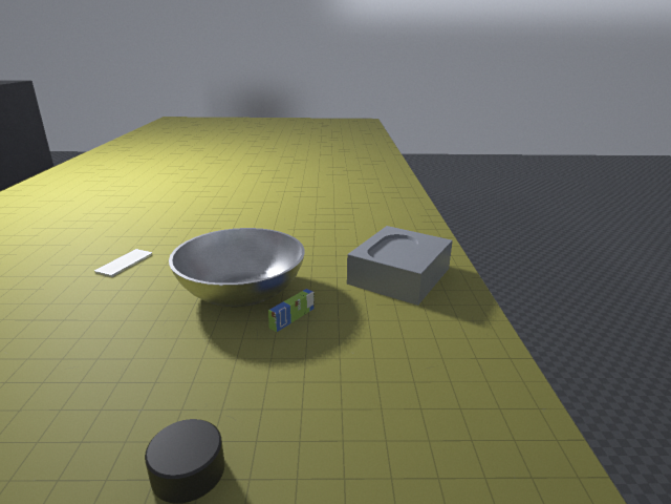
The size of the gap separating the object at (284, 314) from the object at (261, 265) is 0.014m.
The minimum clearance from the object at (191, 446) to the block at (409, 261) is 0.238m.
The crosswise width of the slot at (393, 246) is 0.042m.
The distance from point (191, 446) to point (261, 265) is 0.266m.
